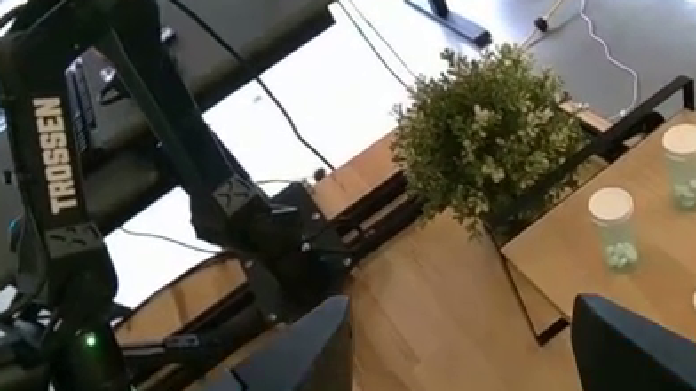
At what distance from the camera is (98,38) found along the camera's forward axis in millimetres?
513

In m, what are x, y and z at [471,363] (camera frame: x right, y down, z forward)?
(0.121, 0.164, 0.545)

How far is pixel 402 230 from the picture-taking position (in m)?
0.713

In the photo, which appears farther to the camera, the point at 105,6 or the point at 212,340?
the point at 212,340

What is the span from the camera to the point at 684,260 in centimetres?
35.7

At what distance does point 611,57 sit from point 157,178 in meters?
1.704

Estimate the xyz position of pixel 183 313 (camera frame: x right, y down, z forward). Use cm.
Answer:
(-21.3, 15.7, 78.3)

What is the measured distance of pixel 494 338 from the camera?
0.551m

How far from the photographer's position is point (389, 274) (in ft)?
2.208

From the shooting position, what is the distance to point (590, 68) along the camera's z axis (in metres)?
2.043

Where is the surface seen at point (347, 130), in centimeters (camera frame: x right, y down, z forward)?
(0.6, -26.5, 241.8)

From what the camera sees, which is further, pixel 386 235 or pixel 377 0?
pixel 377 0

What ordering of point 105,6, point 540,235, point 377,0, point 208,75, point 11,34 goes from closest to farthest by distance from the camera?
point 540,235 → point 11,34 → point 105,6 → point 208,75 → point 377,0

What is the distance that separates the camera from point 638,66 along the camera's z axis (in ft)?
6.372

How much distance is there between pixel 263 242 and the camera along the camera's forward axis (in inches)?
25.71

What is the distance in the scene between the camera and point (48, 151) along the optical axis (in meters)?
0.485

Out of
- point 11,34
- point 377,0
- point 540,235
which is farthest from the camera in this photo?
point 377,0

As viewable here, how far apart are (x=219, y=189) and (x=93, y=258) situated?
157mm

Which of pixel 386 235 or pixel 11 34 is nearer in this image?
pixel 11 34

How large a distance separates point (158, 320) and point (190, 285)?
0.061m

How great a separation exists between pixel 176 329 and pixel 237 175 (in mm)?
255

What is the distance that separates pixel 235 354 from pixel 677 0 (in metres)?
2.174

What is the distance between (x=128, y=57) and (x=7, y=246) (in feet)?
2.304
